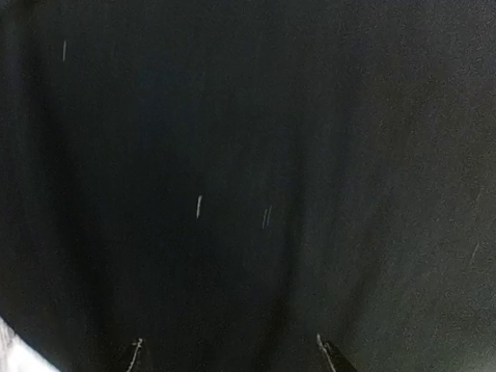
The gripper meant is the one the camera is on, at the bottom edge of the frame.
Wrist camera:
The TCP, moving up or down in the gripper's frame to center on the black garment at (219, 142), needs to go 0.032m up.
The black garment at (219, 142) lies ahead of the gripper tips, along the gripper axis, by 0.098m.
